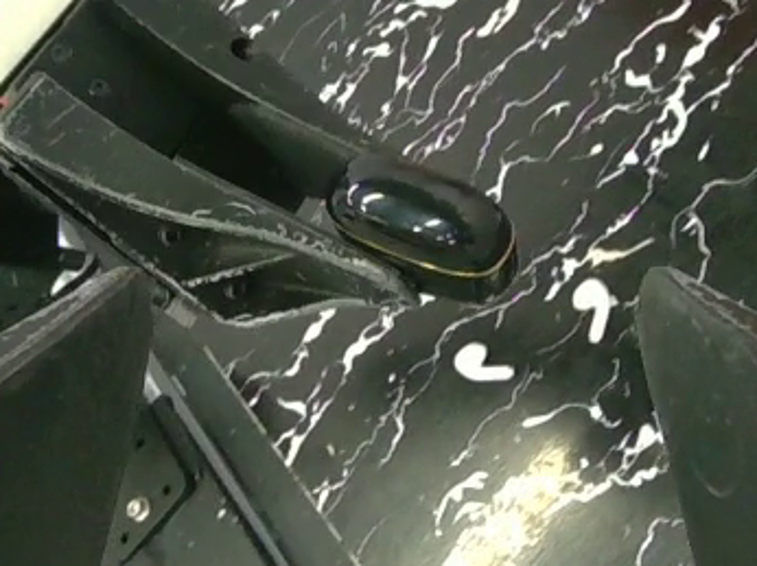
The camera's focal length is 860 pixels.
gripper advance to level with the small black earbud = 0.048 m
the small black earbud L/R of the fingertips = right
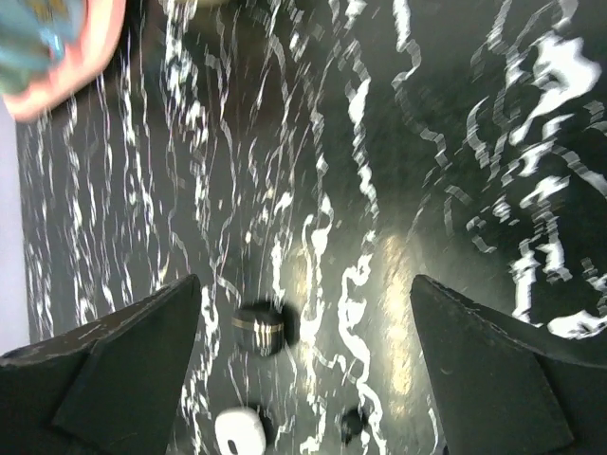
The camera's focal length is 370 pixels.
the white charging case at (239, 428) L/R of the fingertips = left
